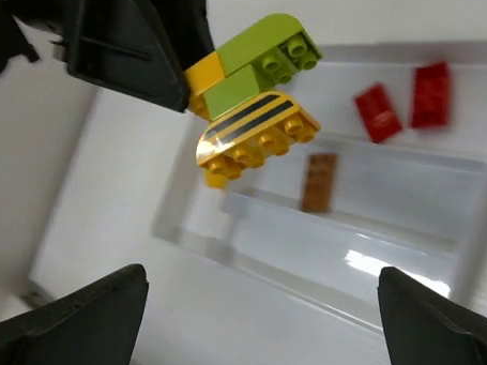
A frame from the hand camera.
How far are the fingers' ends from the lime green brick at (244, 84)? 11.4 centimetres
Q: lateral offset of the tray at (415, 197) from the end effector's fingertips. 13.2 centimetres to the right
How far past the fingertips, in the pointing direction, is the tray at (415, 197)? 18.4 centimetres
